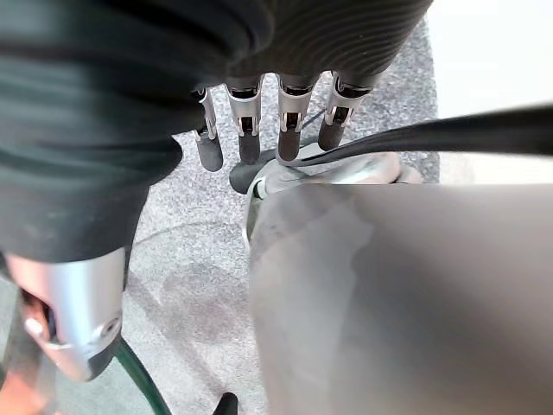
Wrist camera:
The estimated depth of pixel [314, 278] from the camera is 3.4 inches.
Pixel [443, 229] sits 2.7 inches from the camera.
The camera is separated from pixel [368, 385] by 2.6 inches.
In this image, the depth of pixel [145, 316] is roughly 27.2 inches.
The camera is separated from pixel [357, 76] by 3.6 inches.
